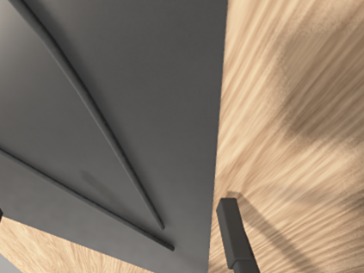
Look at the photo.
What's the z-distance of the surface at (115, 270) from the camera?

The surface at (115, 270) sits about 35.4 cm away.

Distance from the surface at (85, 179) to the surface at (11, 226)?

Looks like 26.5 cm.

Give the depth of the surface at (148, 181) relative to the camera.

Roughly 14.6 cm from the viewpoint.

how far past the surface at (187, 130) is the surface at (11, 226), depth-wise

Something like 25.7 cm.

